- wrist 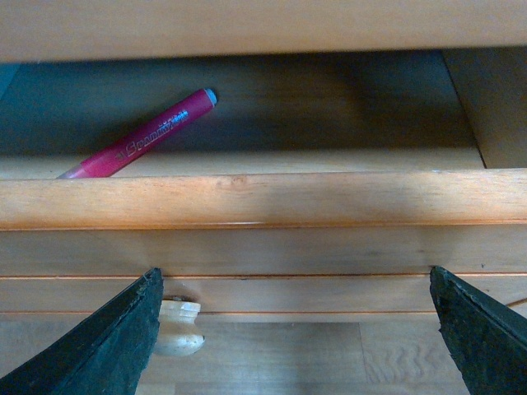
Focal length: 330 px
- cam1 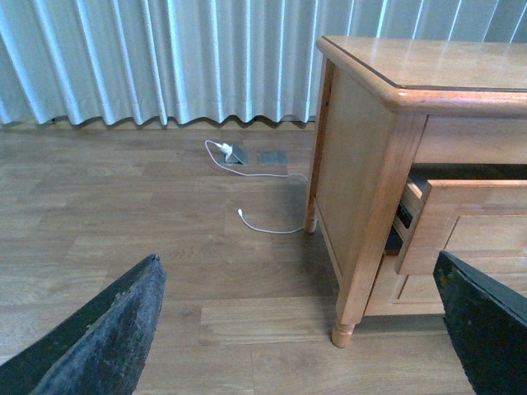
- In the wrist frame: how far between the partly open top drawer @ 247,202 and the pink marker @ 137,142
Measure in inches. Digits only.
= 6.6
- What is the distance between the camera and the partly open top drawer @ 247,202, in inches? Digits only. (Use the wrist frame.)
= 2.9
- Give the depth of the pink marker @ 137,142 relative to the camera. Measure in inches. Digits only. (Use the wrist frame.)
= 8.5
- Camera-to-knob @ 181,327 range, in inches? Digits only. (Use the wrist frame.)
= 4.2
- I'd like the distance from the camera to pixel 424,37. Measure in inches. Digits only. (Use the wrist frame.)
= 3.3
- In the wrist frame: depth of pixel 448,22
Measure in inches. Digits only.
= 3.1
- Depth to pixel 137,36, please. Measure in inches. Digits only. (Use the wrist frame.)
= 3.3
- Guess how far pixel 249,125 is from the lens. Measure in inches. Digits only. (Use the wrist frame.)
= 8.9
